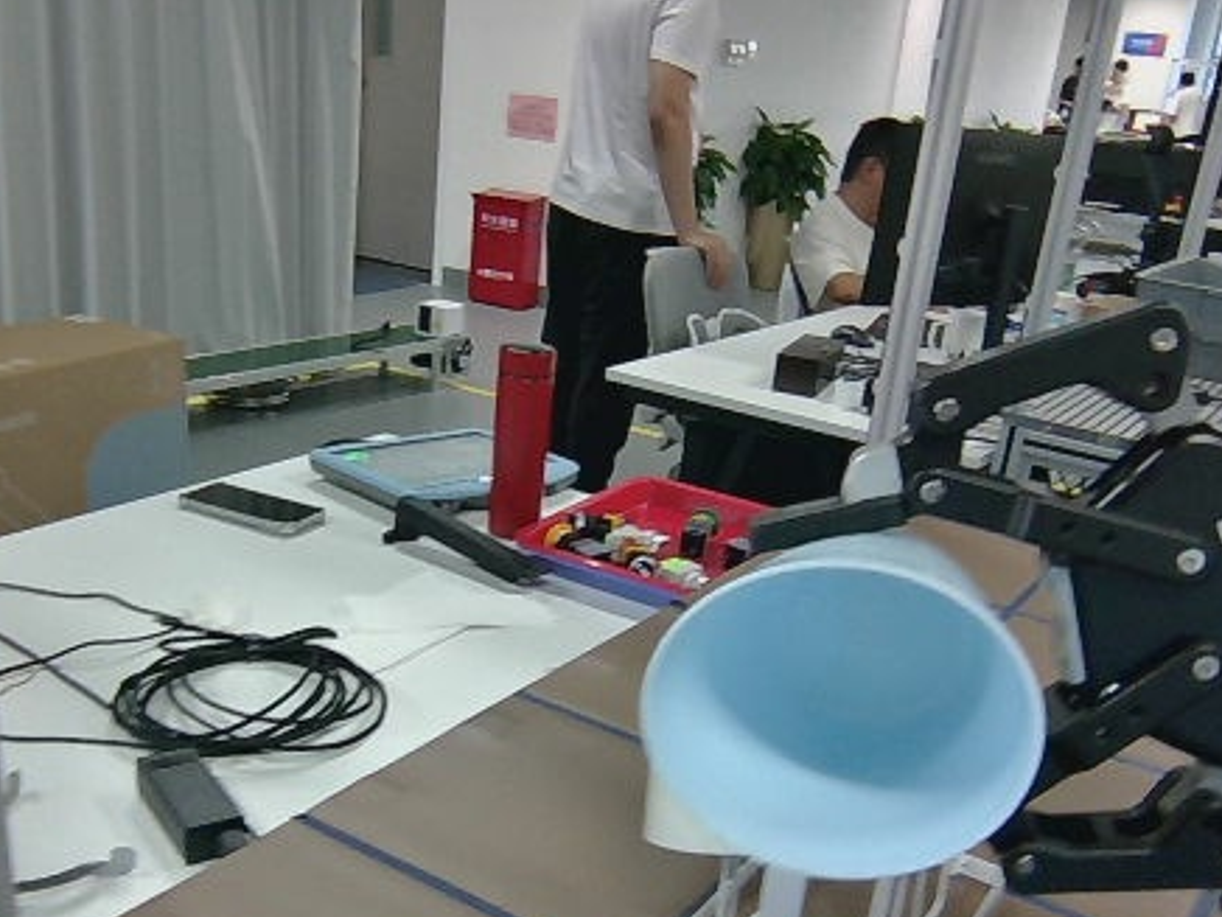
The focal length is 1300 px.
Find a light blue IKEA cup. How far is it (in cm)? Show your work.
Location: (839, 710)
Opposite edges: (640, 717), (1040, 697)
Apparent span = sqrt((1040 - 640)^2 + (717 - 697)^2) = 400 px
Actual span ≈ 9.1 cm
Depth = focal length * actual span / apparent span = 1300 * 9.1 / 400 = 29.6 cm
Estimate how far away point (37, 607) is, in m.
1.232
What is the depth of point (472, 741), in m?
0.917
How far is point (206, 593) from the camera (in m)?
1.288
